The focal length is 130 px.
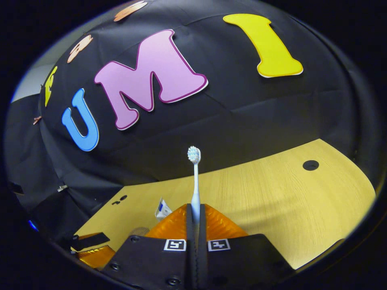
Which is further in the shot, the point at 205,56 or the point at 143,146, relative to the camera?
the point at 143,146

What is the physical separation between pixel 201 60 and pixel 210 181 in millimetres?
430

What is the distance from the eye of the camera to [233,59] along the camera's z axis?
26.3 centimetres

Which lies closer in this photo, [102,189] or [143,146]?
[143,146]

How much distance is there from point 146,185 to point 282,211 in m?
0.577

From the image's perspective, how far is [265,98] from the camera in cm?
30.4

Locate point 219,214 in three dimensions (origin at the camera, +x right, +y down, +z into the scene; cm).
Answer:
(2.6, 7.8, 10.9)

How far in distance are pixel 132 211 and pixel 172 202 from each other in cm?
19.0

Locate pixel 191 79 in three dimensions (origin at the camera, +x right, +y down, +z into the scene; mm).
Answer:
(-6, -203, 312)

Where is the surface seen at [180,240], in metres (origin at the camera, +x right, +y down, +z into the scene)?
(-0.009, 0.073, 0.064)

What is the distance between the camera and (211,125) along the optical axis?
37.4cm

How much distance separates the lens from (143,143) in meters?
0.445

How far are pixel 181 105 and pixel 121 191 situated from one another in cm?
64.0

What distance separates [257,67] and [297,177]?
354 mm

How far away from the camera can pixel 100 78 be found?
1.048 ft

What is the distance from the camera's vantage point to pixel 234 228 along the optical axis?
0.265 feet

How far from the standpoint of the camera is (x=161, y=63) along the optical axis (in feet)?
0.960

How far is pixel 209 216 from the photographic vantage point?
0.107 m

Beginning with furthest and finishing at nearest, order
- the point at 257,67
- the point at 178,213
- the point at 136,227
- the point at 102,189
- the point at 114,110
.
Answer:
the point at 102,189, the point at 114,110, the point at 136,227, the point at 257,67, the point at 178,213

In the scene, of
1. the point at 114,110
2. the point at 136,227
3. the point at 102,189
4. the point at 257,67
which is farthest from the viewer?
the point at 102,189

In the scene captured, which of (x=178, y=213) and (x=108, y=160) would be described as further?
(x=108, y=160)

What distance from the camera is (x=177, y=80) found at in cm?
31.6

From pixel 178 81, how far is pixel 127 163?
1.443 feet
